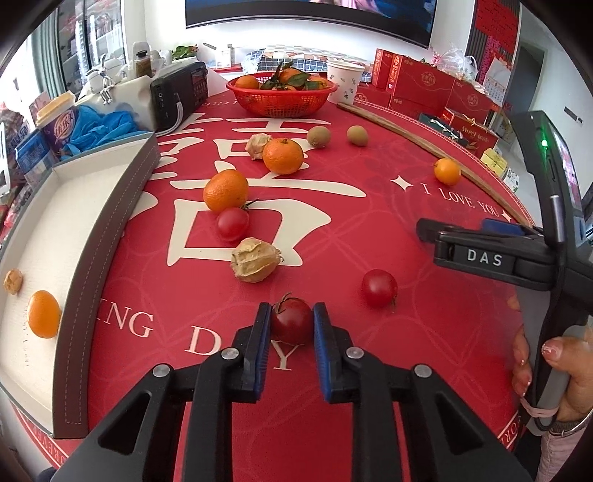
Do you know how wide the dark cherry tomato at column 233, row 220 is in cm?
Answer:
2.2
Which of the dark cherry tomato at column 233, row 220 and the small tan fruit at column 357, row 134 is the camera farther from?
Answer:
small tan fruit
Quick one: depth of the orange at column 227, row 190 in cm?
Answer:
14.8
